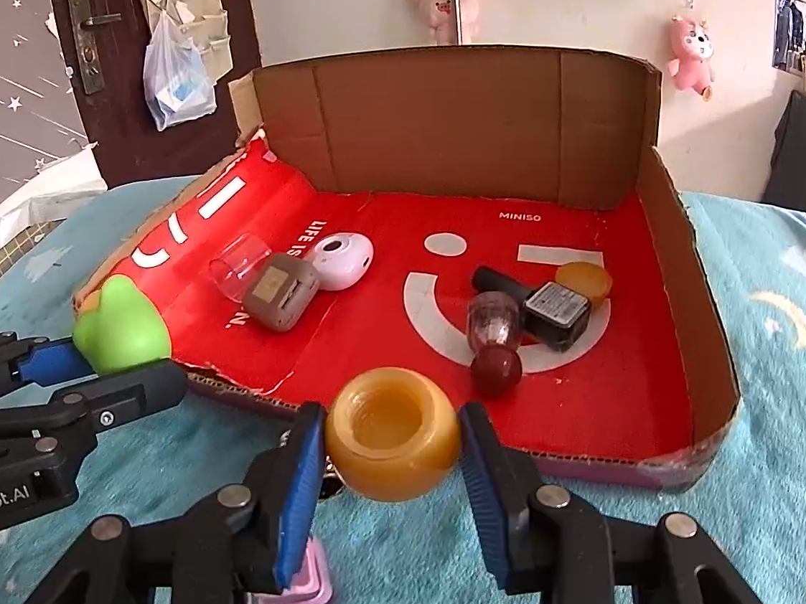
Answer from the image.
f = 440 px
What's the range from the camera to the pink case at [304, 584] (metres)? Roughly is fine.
Around 0.14 m.
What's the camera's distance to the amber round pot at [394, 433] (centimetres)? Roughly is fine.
Around 11 cm.
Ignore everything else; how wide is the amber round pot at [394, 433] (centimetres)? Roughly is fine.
Around 3 cm.
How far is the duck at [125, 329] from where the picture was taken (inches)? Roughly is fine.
Around 6 in.
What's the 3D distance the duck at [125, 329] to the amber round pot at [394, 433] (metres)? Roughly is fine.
Around 0.11 m.
